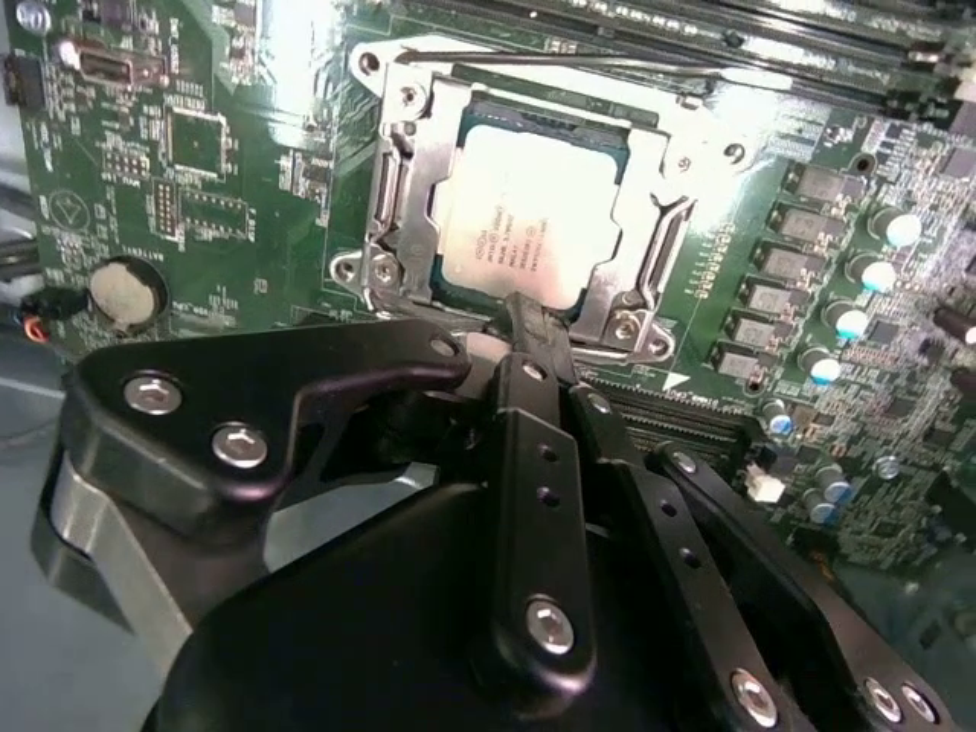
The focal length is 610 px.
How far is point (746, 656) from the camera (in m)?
0.071
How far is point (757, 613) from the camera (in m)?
0.098
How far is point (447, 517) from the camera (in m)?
0.081
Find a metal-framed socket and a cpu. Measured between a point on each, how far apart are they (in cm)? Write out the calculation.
Metal-framed socket: at (394, 200), depth ≈ 16.2 cm
Cpu: at (526, 214), depth ≈ 15.9 cm
Gap across the image ≈ 3.6 cm
Depth gap = 16.2 - 15.9 = 0.3 cm
Straight-line distance = √(gap across the image² + depth gap²) = √(3.6² + 0.3²) = 3.6 cm
